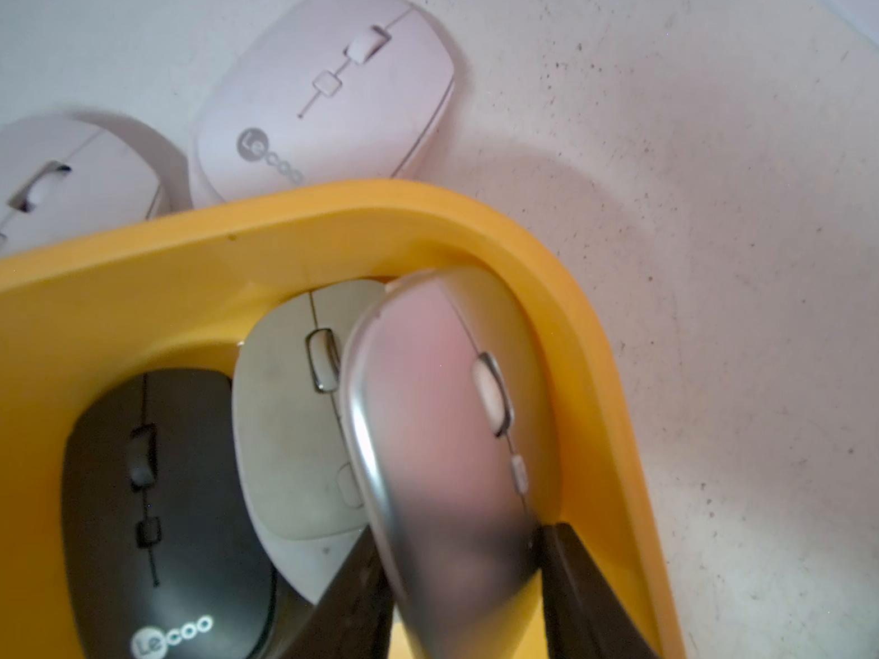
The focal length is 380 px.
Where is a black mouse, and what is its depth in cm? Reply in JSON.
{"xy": [170, 568], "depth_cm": 10.3}
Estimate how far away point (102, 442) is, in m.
0.106
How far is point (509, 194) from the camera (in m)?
0.147
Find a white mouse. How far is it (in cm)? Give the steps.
Position in the image: (326, 106)
Endpoints: (204, 110), (453, 71)
Size in the image = √((453 − 204)² + (110 − 71)²) = 252 px
Real size ≈ 8.4 cm
Depth = focal length × real size ÷ size in the image = 380 × 8.4 ÷ 252 = 12.7 cm
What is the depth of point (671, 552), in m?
0.153
